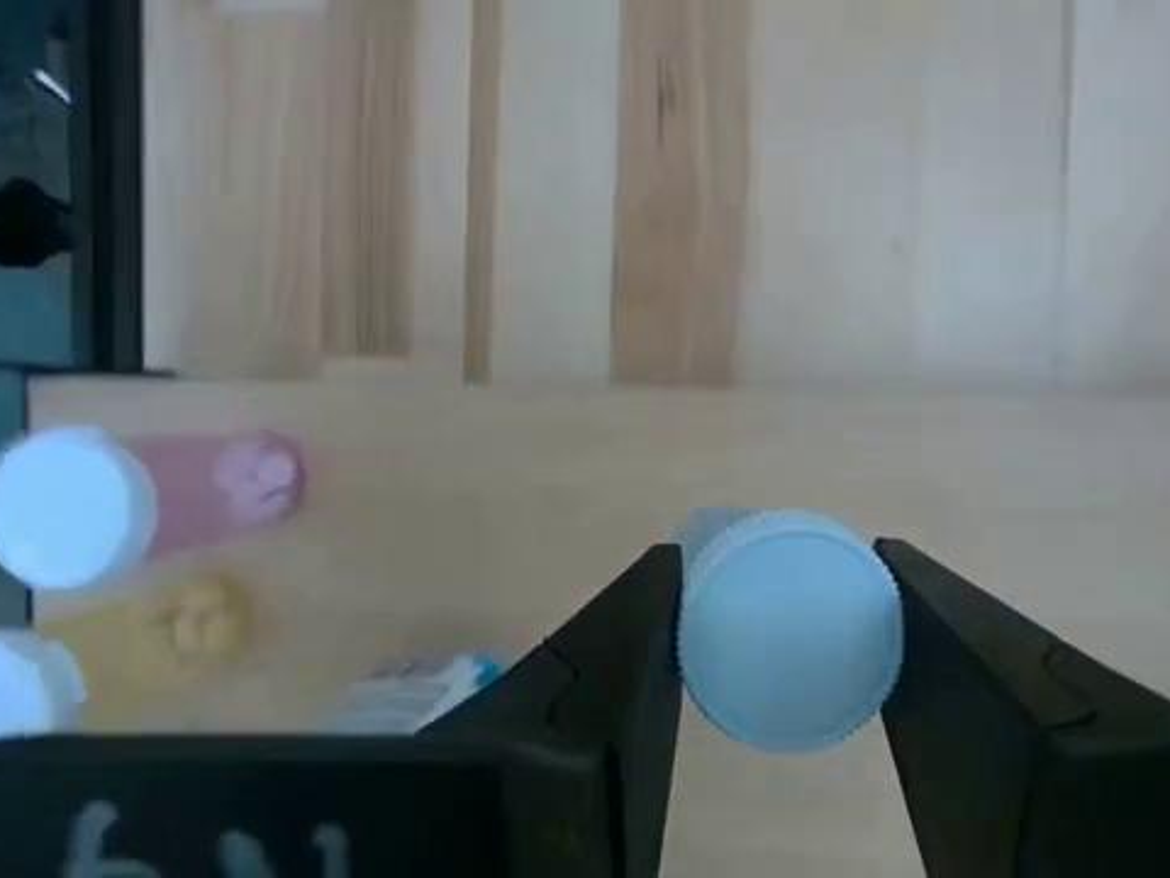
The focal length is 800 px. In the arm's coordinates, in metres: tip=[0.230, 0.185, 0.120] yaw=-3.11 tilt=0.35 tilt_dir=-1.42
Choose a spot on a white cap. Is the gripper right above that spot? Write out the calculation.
White cap: pixel (788, 628)
Spot straight below the gripper: (774, 581)
Error right in the picture ≈ 0.000 m
Error up in the picture ≈ -0.001 m
Picture right, in the arm's axes = (cos(yaw), sin(yaw)) = (cos(-3.11), sin(-3.11)) = (-1.000, -0.032)
Picture up, in the arm's axes = (-sin(yaw), cos(yaw)) = (0.032, -1.000)
Move = error right · picture right + error up · picture up = 0.000 · (-1.000, -0.032) + (-0.001) · (0.032, -1.000) = (0.000, 0.001) m
New position = tip + move = (0.230, 0.185) + (0.000, 0.001) = (0.230, 0.186) m
Distance to move = √(0.000² + 0.001²) = 0.001 m
Lined up (within 0.02 m)? 0.001 < 0.02, so yes
